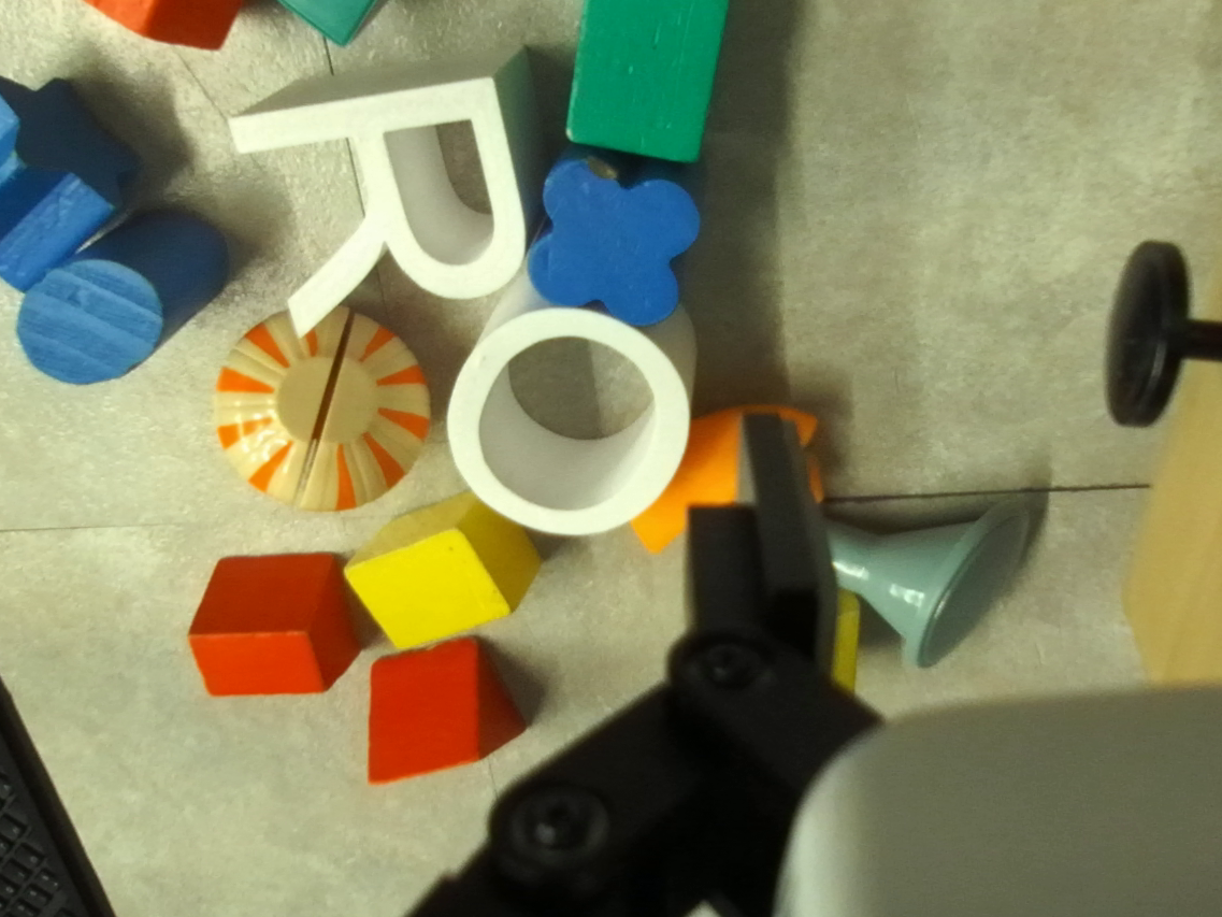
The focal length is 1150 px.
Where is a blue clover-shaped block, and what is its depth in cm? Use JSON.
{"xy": [616, 240], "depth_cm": 26.9}
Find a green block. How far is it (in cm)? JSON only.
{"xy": [649, 55], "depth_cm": 25.5}
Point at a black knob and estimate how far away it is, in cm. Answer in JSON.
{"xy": [1150, 332], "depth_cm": 18.3}
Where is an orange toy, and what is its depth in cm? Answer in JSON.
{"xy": [708, 473], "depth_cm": 31.4}
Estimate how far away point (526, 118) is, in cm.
27.8
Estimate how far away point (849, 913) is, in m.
0.07
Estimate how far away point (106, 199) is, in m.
0.29
